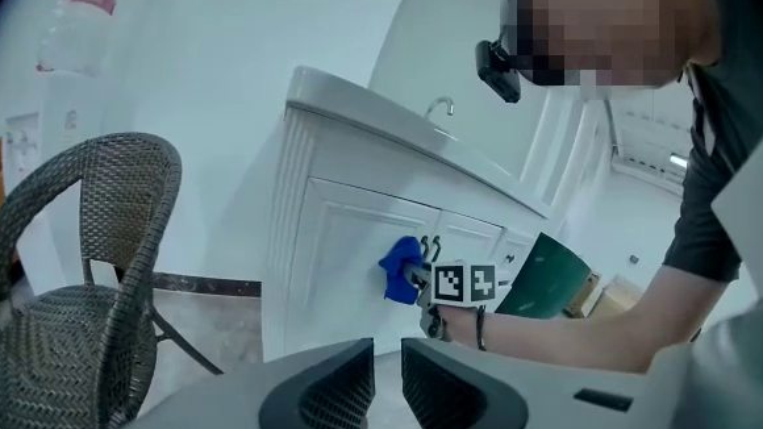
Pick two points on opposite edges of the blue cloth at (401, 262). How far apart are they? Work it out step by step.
True size ≈ 14.0 cm
Opposite edges: (401, 238), (401, 302)
Size in pixels = 302 - 238 = 64 px
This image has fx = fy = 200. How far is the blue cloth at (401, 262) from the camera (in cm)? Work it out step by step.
Distance from the camera = focal length · true size / size in pixels = 200 · 14.0 / 64 = 43.8 cm
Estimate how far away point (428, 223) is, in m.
0.436
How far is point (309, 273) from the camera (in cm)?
35.2
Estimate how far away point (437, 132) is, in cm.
31.1
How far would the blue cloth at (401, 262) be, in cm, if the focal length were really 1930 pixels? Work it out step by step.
Distance from the camera = focal length · true size / size in pixels = 1930 · 14.0 / 64 = 422.2 cm
